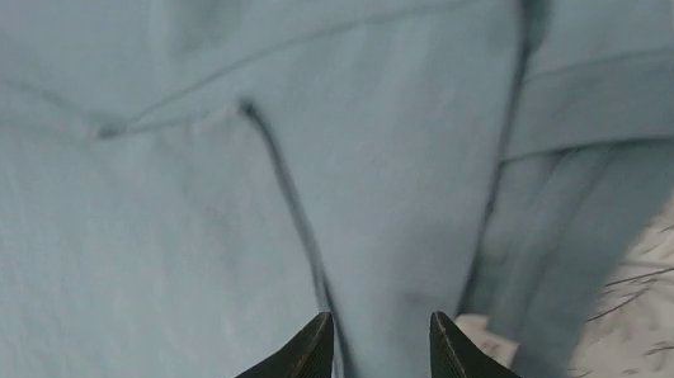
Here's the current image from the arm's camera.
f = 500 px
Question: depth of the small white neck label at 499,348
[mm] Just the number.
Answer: 163

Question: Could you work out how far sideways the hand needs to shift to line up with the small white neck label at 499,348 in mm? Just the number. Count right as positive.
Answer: +39

